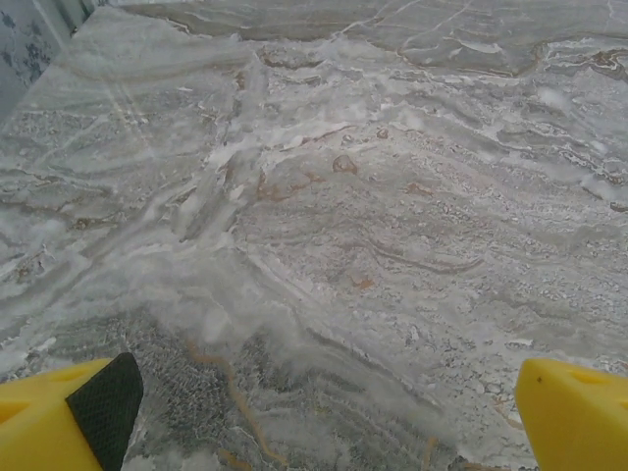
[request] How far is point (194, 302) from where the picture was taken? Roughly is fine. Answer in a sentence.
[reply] I'd estimate 17 centimeters.
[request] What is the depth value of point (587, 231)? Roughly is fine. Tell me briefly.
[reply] Around 18 centimeters.
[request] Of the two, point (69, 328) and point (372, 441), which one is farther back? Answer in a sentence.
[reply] It would be point (69, 328).
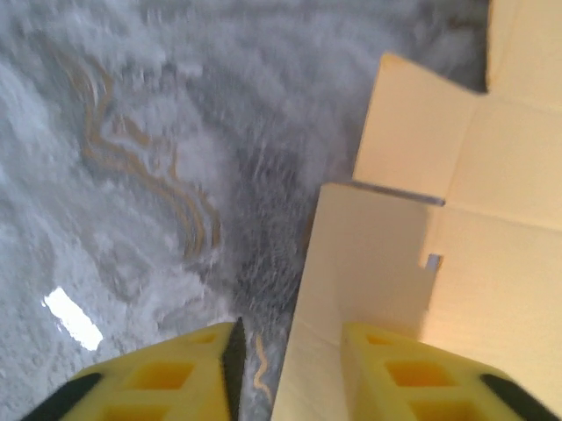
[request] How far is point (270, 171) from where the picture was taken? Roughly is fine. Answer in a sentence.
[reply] I'd estimate 12 centimeters.
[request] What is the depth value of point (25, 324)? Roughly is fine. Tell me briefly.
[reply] Around 11 centimeters.
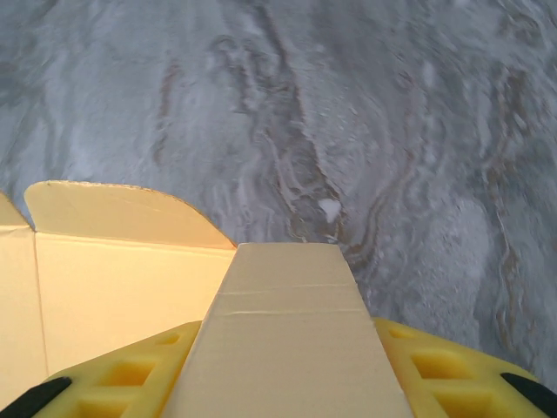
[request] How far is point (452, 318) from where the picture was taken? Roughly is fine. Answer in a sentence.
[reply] I'd estimate 26 centimeters.
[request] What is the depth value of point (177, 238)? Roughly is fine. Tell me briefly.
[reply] Around 14 centimeters.
